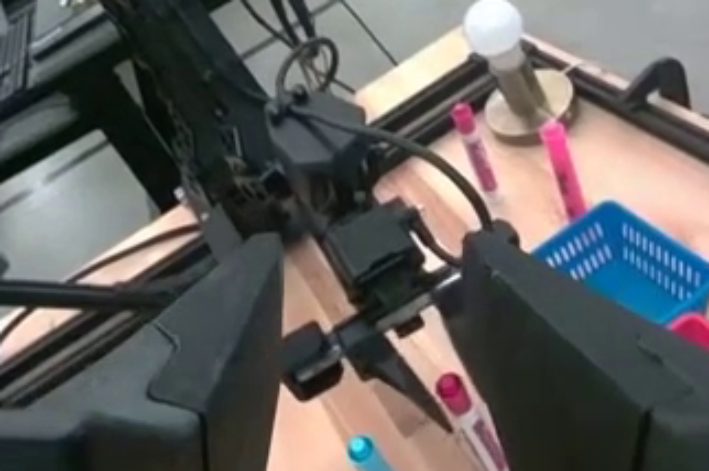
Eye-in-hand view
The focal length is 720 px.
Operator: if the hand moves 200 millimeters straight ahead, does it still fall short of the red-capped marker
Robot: yes
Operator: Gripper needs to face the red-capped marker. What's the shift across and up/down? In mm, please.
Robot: 91 millimeters right / 275 millimeters down
